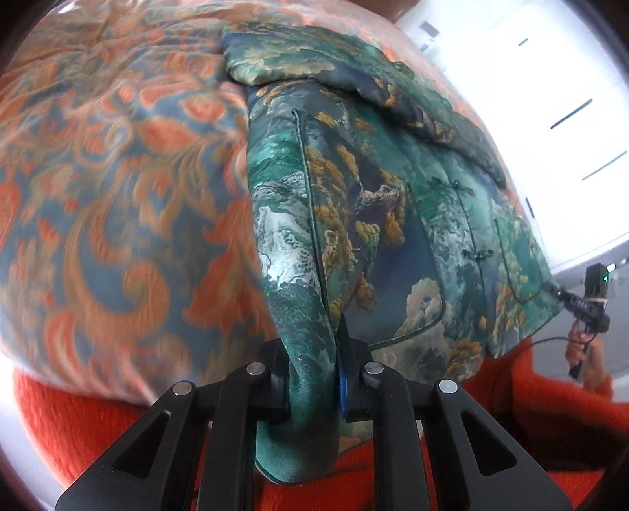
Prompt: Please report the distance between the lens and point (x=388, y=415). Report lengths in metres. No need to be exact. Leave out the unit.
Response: 0.05

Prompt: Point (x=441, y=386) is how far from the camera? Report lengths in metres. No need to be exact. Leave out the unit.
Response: 0.06

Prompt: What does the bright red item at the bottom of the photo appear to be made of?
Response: Soft, fuzzy fabric

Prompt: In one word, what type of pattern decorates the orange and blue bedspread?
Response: Paisley

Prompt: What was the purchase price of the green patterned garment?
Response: The price of the green garment cannot be determined from the photo.

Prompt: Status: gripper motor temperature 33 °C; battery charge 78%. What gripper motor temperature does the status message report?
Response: The status message reports a gripper motor temperature of 33 °C.

